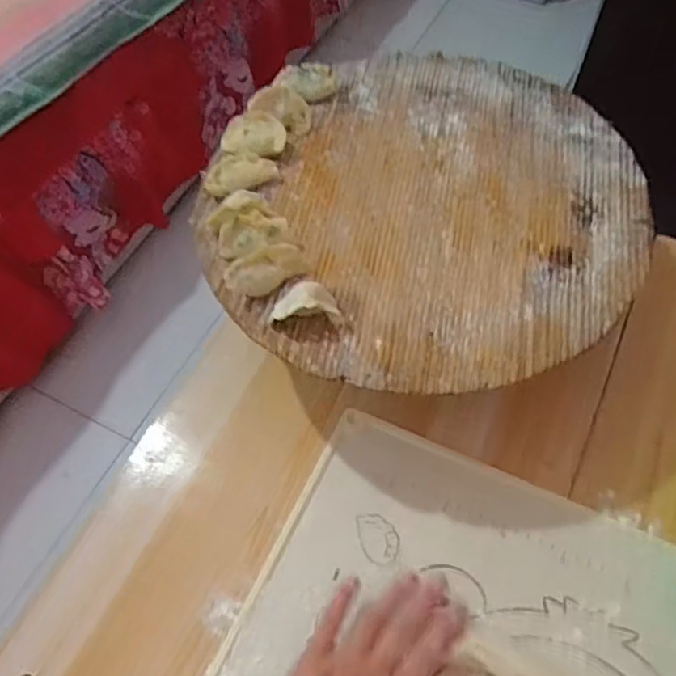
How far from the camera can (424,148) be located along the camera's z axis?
0.533 metres

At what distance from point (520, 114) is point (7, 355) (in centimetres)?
92.2

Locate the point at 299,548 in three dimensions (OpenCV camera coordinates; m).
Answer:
(-0.030, 0.167, 0.487)

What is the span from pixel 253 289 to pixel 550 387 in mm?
279

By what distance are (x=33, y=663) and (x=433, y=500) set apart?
1.073 feet

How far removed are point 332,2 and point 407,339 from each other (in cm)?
140.8

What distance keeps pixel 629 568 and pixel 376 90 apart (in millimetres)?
461

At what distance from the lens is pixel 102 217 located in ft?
3.720

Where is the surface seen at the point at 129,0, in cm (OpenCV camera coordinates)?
(-34.4, -55.7, 101.5)

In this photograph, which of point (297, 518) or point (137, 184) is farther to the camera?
point (137, 184)

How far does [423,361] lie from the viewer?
0.427 metres

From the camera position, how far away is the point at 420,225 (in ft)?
1.608

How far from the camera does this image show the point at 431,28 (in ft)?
5.620

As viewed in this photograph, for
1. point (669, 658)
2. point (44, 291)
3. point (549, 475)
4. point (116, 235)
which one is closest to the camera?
point (669, 658)

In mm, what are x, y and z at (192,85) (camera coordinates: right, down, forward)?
(-287, -497, 1209)

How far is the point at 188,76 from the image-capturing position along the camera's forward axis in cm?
119.2

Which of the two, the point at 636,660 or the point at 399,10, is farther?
the point at 399,10

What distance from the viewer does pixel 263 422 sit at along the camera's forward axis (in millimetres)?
547

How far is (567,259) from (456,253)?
83 millimetres

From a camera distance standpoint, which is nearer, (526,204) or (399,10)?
(526,204)

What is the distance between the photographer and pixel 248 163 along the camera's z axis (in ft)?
1.699

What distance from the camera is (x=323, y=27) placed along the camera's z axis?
1587 mm

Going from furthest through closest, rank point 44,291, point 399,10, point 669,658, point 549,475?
point 399,10
point 44,291
point 549,475
point 669,658
